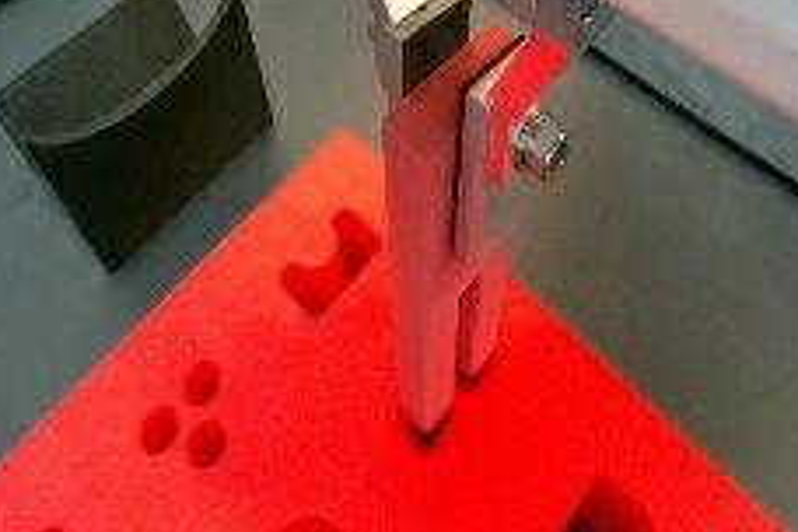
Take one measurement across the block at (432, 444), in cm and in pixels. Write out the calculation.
Real span ≈ 25.1 cm
Endpoints: (22, 444), (687, 444)
Apparent span = 687 − 22 = 665 px
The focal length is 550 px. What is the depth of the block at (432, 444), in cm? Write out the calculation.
Distance from the camera = focal length × real span ÷ apparent span = 550 × 25.1 ÷ 665 = 20.8 cm
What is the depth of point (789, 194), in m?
0.309
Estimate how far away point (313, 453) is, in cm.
20.3
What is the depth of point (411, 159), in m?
0.122
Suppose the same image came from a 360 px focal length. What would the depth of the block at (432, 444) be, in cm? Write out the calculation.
Distance from the camera = focal length × real span ÷ apparent span = 360 × 25.1 ÷ 665 = 13.6 cm
